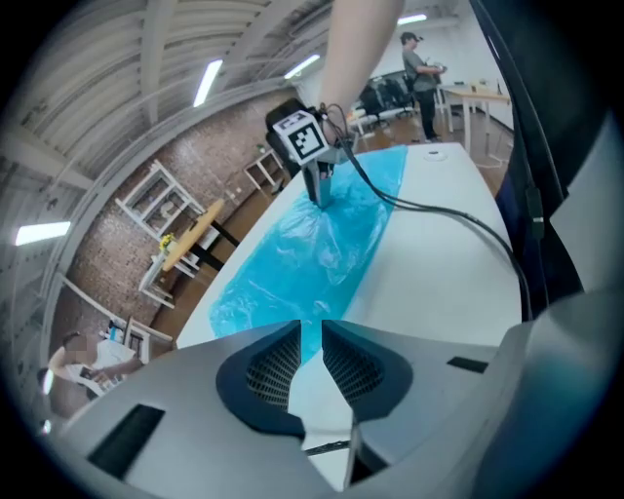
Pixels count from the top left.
Checking pixel (253,150) against pixel (222,156), the farther from the camera turns out to be pixel (253,150).
In this image, the depth of pixel (197,200) is roughly 2.79 meters.
Pixel (221,321) is at a depth of 0.26 meters.
Pixel (270,161) has a depth from the camera of 3.99 meters.
Between pixel (308,273) and pixel (224,215), the lens is nearest to pixel (308,273).
